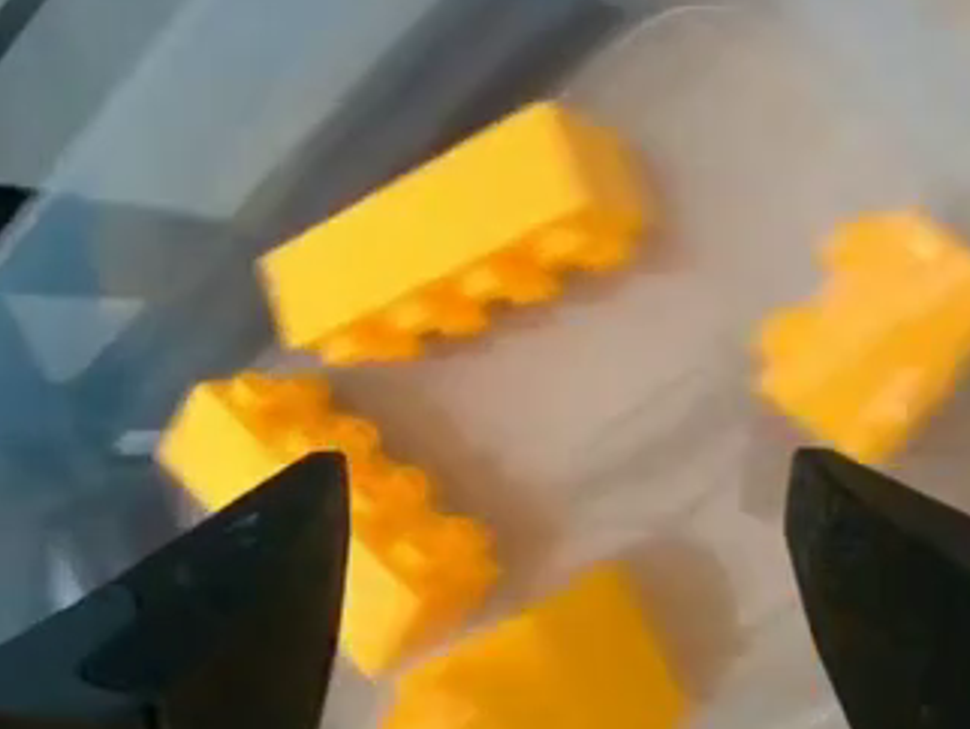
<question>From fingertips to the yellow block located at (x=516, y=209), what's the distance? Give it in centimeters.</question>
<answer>6.3 centimeters.</answer>
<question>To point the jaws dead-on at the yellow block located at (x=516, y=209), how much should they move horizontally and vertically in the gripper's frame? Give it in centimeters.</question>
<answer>Left 0.5 centimeters / up 2.1 centimeters.</answer>
